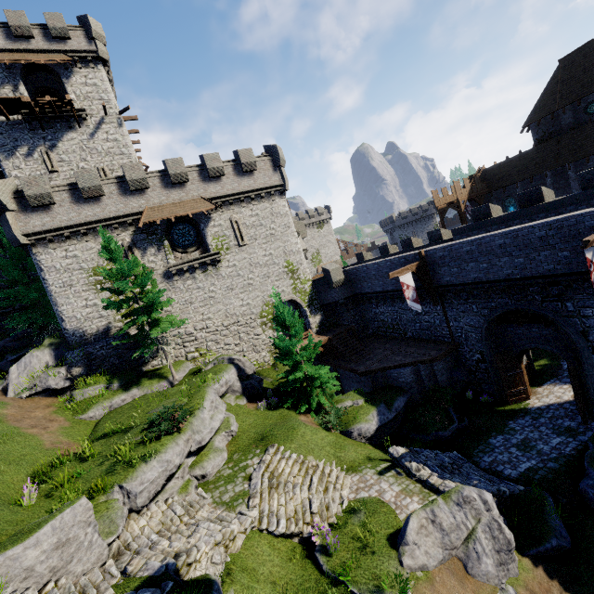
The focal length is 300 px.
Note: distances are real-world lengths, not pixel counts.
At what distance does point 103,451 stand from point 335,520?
1042 centimetres

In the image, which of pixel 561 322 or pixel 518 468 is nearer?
pixel 518 468

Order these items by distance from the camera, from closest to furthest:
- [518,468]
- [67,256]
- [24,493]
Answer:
1. [24,493]
2. [518,468]
3. [67,256]

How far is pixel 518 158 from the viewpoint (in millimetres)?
36188

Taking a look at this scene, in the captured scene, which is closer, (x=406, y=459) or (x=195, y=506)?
(x=195, y=506)

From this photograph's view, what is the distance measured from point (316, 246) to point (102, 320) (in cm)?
5029

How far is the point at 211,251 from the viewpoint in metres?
24.5

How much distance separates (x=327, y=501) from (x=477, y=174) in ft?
146

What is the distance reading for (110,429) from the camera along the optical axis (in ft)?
48.2

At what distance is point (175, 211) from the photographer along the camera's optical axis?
74.9 feet

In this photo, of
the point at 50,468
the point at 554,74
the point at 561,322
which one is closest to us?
the point at 50,468

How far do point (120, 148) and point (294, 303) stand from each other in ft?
69.9

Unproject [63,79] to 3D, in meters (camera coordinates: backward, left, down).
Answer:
(-25.39, 19.96, -18.61)

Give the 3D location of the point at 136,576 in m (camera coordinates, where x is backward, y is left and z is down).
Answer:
(-7.77, 4.19, 7.32)

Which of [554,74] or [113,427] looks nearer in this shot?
[113,427]

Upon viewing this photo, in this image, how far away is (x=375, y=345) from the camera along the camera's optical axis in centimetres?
2594

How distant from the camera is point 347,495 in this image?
12664 mm

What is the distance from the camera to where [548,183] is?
3325cm

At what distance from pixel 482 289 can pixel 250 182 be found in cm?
1982

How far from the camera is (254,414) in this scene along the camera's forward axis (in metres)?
17.7

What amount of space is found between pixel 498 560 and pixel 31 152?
37.8 meters

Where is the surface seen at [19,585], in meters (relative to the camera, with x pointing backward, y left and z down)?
(-7.16, 6.70, 6.94)

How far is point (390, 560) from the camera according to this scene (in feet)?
30.6
